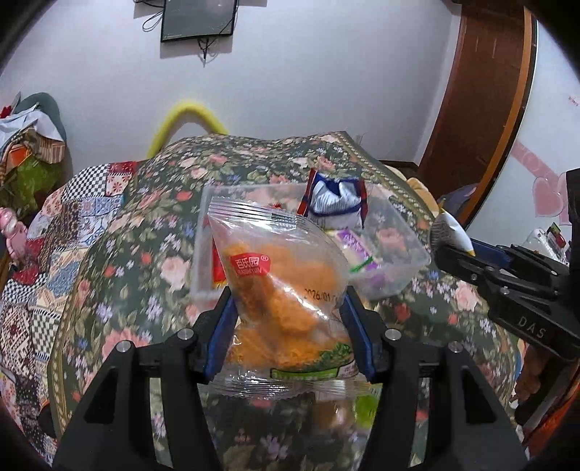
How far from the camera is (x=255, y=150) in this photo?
614 mm

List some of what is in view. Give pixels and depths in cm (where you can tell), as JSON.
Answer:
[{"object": "clear plastic bin", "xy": [406, 239]}, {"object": "blue-and-silver packet", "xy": [337, 199], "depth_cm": 27.7}, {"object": "wooden door", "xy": [482, 91]}, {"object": "purple packet", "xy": [353, 243], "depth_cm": 29.4}]

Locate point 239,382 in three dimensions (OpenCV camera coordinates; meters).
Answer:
(-0.026, 0.076, 0.094)

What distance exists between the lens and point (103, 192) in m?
0.575

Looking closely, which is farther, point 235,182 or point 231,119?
point 231,119

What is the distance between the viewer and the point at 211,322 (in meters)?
0.081

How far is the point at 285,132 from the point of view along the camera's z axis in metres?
1.426

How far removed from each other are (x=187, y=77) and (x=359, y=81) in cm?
115.6

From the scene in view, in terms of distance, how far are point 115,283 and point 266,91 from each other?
4.401 feet

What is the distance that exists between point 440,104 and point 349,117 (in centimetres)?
104.5

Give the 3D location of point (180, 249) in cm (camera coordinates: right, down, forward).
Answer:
(-15.3, 2.1, 28.4)

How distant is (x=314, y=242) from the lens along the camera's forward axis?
0.105 m

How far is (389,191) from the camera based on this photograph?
44.6 cm

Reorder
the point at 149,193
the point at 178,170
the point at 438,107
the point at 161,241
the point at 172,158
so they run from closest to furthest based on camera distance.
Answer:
the point at 161,241, the point at 149,193, the point at 178,170, the point at 172,158, the point at 438,107

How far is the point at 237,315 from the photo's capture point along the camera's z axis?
95 millimetres

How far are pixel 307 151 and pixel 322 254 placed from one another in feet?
1.709

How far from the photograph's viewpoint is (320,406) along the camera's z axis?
0.473 ft

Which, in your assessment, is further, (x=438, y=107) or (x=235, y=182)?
(x=438, y=107)
